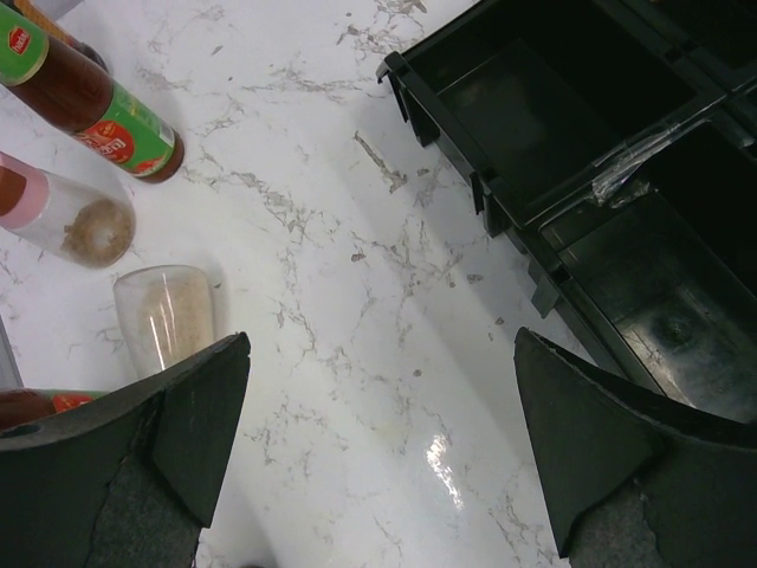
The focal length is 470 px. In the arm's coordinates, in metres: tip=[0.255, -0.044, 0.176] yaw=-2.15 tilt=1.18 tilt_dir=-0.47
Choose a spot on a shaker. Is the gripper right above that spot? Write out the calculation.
Shaker: at (59, 224)
Spot straight below the gripper: (448, 382)
Offset right in the picture ≈ -0.271 m
Offset up in the picture ≈ 0.114 m
Picture right, in the arm's axes = (cos(yaw), sin(yaw)) = (cos(-2.15), sin(-2.15)) = (-0.547, -0.837)
Picture up, in the arm's axes = (-sin(yaw), cos(yaw)) = (0.837, -0.547)
Move = offset right * picture right + offset up * picture up = -0.271 * (-0.547, -0.837) + 0.114 * (0.837, -0.547) = (0.244, 0.164) m
Goal = tip + move = (0.255, -0.044) + (0.244, 0.164) = (0.499, 0.120) m
Distance to move = sqrt(0.244^2 + 0.164^2) = 0.294 m
Lined up (within 0.02 m)? 0.294 >= 0.02, so no
